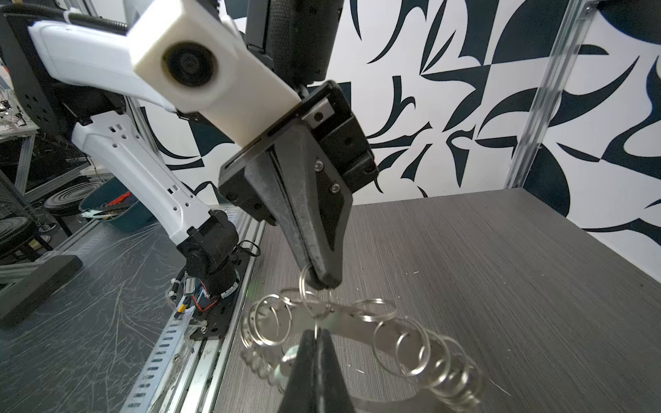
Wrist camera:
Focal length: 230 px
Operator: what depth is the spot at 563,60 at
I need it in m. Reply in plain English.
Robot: In this image, the depth of the spot at 563,60 is roughly 0.518 m.
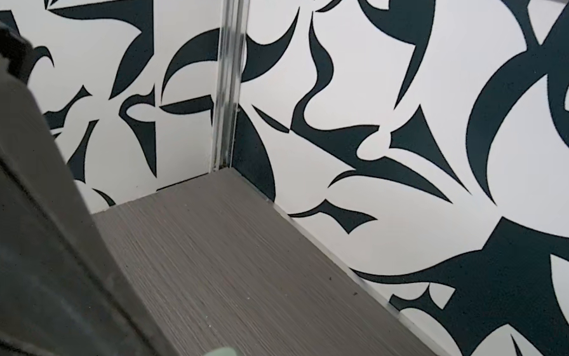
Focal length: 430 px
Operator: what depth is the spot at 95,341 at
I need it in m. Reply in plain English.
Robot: In this image, the depth of the spot at 95,341 is roughly 0.072 m.
